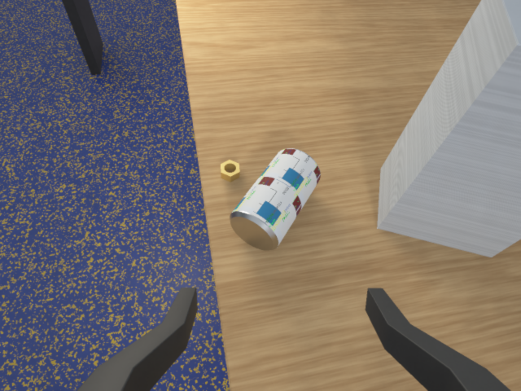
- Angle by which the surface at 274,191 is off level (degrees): 2
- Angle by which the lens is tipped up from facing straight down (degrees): 34
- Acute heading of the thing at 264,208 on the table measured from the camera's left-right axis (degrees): 59
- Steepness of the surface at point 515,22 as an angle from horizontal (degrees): 1
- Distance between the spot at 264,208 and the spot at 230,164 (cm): 12.5
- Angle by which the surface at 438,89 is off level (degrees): 90
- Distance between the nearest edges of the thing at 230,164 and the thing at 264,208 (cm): 3.8
